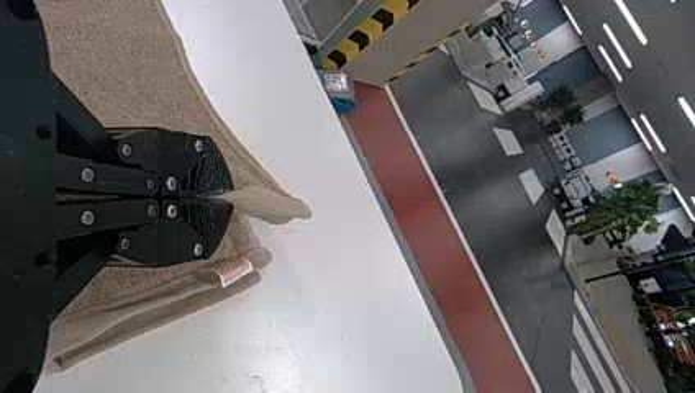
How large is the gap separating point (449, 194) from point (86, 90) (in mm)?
3063

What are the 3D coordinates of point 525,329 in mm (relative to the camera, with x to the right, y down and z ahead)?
(1498, 1174, 3071)

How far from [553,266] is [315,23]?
14.791 ft

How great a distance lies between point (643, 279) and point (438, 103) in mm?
7473

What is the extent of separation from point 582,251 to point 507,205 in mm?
3541

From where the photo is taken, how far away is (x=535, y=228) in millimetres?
5061

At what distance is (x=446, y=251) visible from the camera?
2.597m

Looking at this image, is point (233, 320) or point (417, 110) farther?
point (417, 110)

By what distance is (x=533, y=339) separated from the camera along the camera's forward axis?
122.02 inches

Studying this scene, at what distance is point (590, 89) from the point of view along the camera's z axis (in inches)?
399.25

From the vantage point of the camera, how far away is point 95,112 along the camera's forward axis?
237 millimetres

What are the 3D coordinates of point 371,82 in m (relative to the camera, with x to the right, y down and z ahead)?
(0.142, -0.866, 2.739)

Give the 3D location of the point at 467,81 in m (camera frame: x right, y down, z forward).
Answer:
(2.033, -2.015, 6.264)

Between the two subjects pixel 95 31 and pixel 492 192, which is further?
pixel 492 192

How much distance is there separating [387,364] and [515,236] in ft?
13.815

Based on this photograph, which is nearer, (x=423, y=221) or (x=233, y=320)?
(x=233, y=320)

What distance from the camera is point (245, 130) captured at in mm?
343

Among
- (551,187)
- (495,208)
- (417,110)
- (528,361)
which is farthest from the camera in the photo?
(551,187)

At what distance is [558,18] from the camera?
978.2 centimetres

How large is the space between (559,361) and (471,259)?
159.2cm

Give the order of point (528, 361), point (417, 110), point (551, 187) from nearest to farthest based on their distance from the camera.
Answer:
point (528, 361), point (417, 110), point (551, 187)

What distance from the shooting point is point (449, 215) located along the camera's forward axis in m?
2.903

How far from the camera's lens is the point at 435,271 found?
7.691ft
